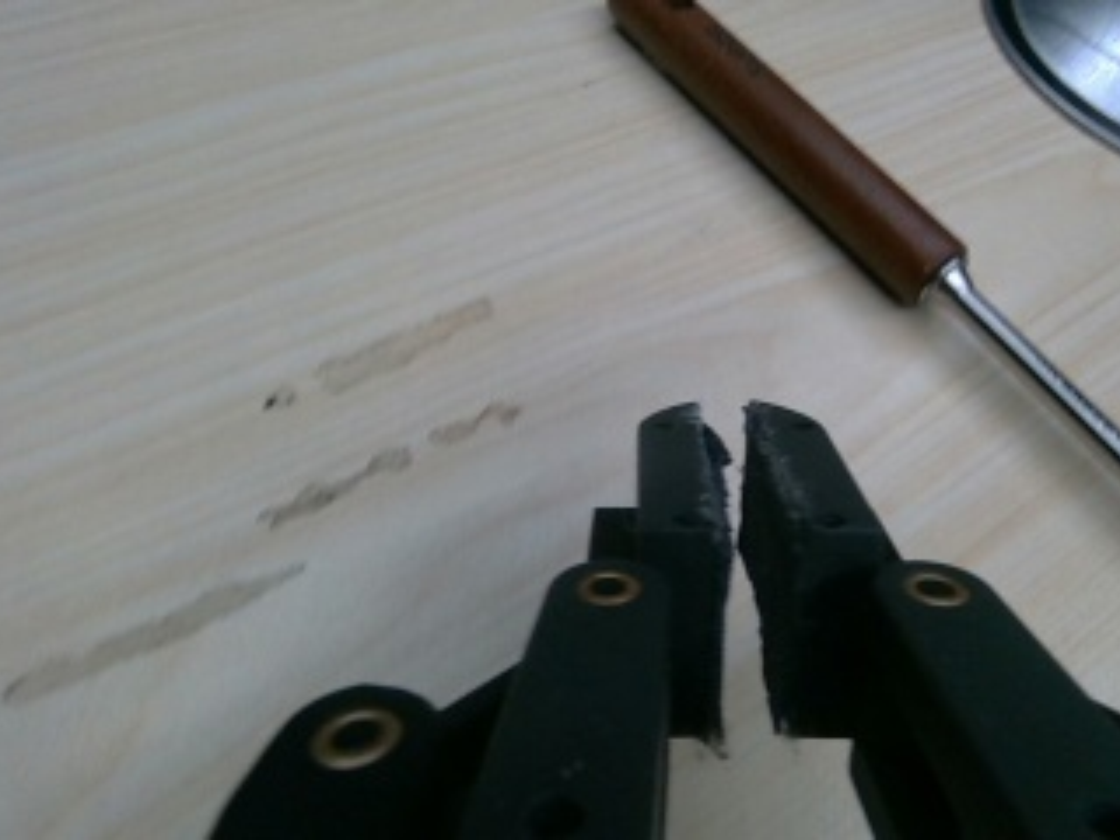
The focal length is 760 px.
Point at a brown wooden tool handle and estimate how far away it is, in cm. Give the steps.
Location: (897, 239)
Endpoints: (757, 158), (808, 105)
Span in the image = √((808 - 757)² + (158 - 105)²) = 74 px
True span ≈ 1.7 cm
Distance = focal length × true span / span in the image = 760 × 1.7 / 74 = 17.5 cm
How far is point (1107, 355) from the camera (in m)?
0.18
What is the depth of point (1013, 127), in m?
0.22
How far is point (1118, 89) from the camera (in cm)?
22.4
